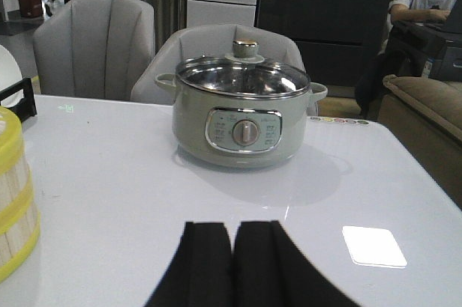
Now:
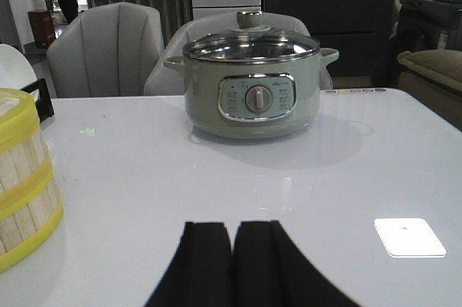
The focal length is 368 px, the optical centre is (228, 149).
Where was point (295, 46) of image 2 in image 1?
[286, 81]
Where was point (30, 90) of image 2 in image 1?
[14, 91]
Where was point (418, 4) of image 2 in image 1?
[407, 28]
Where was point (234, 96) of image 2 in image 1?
[222, 127]
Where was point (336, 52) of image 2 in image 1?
[325, 90]
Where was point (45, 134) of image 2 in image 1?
[26, 137]
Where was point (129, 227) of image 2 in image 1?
[105, 258]
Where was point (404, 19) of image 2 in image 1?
[393, 40]
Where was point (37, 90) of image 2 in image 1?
[21, 90]
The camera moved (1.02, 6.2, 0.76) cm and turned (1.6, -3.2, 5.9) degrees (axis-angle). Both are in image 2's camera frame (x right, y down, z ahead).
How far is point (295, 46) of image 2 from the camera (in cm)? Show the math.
Same point in image 1: (286, 81)
Lens distortion: small
Corrected for the turn = (286, 81) rotated by (-1.6, 3.2, -5.9) degrees = (300, 84)
Shift in y = 84 − 46 = 38 px
Pixels from centre = 84 − 149 = -65 px
Depth = (focal length × move down − pixels from centre × move ahead) / shift = (368 × 6.2 − (-65) × 0.76) / 38 = (2281.6 − (-49.4)) / 38 = 2331 / 38 = 61.3 cm
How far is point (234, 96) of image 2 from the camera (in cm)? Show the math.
Same point in image 1: (222, 127)
Lens distortion: small
Corrected for the turn = (222, 127) rotated by (-1.6, 3.2, -5.9) degrees = (241, 137)
Shift in y = 137 − 96 = 41 px
Pixels from centre = 137 − 149 = -12 px
Depth = (focal length × move down − pixels from centre × move ahead) / shift = (368 × 6.2 − (-12) × 0.76) / 41 = (2281.6 − (-9.12)) / 41 = 2290.72 / 41 = 55.9 cm
